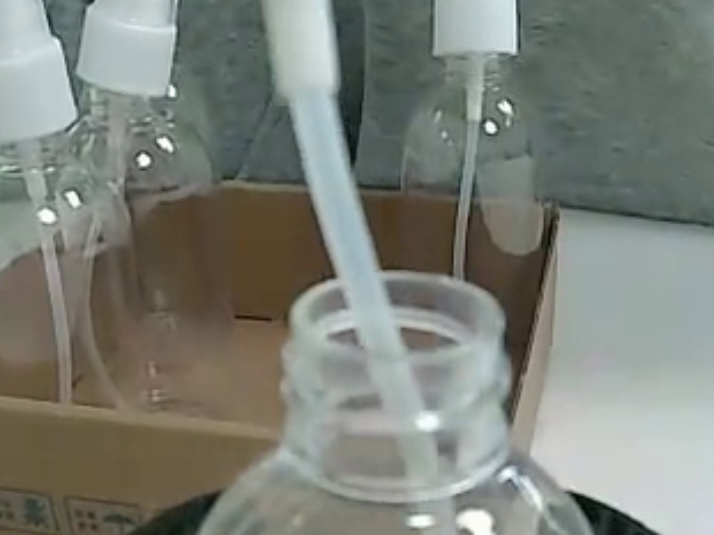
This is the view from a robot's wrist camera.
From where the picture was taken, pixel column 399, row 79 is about fifty centimetres away.
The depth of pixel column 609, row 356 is thirty-eight centimetres.
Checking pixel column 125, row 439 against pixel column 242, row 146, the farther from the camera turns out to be pixel column 242, row 146.
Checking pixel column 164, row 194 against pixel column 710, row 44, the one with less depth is pixel column 164, row 194.
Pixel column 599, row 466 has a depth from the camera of thirty-two centimetres.
